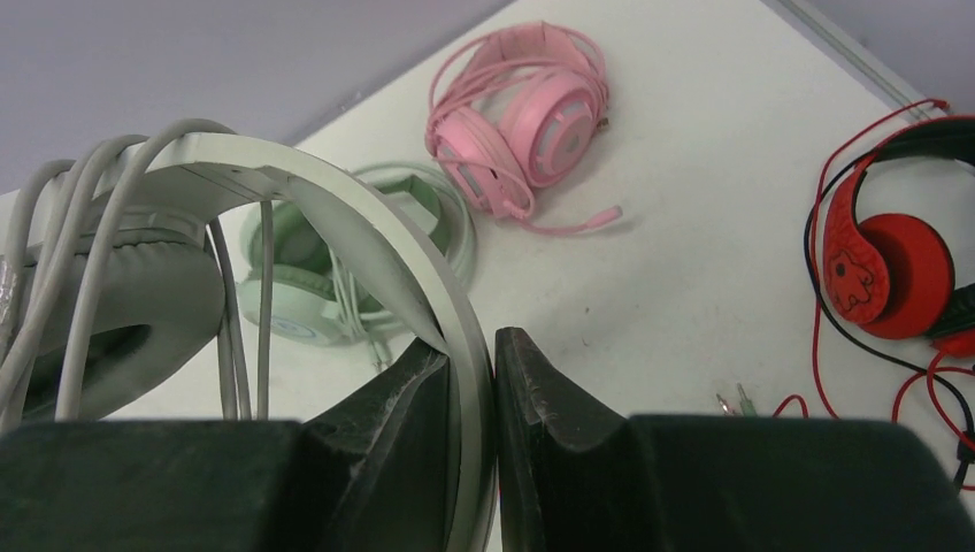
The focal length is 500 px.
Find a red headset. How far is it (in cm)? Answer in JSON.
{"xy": [888, 267], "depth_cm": 31.9}
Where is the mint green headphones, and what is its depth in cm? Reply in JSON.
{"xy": [327, 313], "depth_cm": 43.7}
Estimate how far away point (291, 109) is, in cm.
57.6
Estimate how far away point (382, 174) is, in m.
0.52
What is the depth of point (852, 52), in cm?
45.9
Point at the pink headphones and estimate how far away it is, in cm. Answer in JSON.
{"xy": [503, 160], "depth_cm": 40.9}
